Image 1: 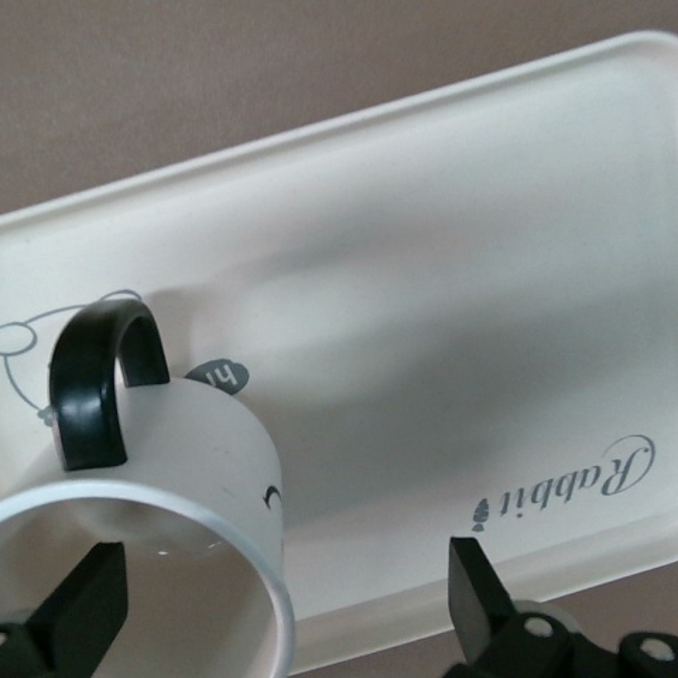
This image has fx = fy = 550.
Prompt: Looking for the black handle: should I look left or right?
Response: left

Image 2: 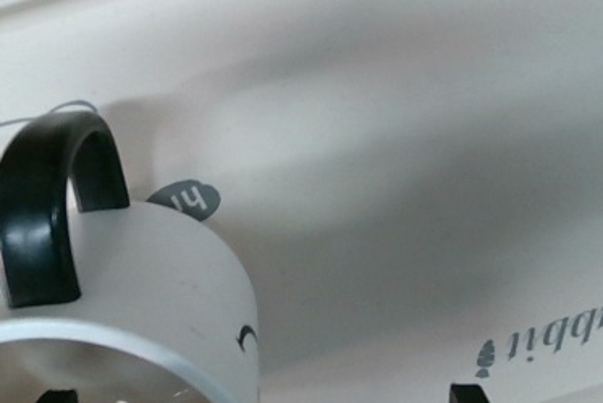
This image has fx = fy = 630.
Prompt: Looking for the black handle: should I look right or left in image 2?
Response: left

